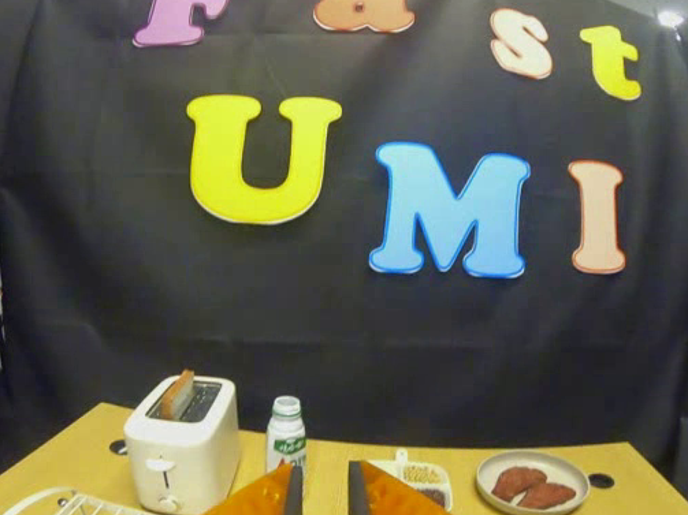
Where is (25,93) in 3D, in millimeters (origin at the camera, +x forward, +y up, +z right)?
(816, 482, -764)

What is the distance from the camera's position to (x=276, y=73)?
2.996ft

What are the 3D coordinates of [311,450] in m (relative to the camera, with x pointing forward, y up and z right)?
(0.688, -0.371, -0.054)

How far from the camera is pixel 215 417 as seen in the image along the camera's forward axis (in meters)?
0.52

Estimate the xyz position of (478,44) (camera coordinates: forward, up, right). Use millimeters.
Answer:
(937, 597, 323)

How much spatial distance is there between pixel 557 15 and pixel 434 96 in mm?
527

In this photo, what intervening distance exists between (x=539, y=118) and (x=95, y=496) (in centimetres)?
121.8

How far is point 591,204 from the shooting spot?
3.107ft

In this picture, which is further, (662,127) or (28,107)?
(662,127)

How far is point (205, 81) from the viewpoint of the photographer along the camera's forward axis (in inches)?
35.12

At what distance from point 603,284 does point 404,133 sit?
0.61 m

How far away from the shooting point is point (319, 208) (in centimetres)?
90.5

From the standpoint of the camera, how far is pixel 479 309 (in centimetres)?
91.9

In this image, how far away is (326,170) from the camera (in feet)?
2.99

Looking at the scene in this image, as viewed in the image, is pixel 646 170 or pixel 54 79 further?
pixel 646 170

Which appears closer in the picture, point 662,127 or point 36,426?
point 36,426

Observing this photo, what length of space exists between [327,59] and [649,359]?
45.15 inches

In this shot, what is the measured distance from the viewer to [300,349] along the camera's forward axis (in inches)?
35.28

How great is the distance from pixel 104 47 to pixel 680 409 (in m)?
1.76

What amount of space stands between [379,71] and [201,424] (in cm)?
87.3

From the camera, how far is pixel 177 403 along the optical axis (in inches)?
20.88
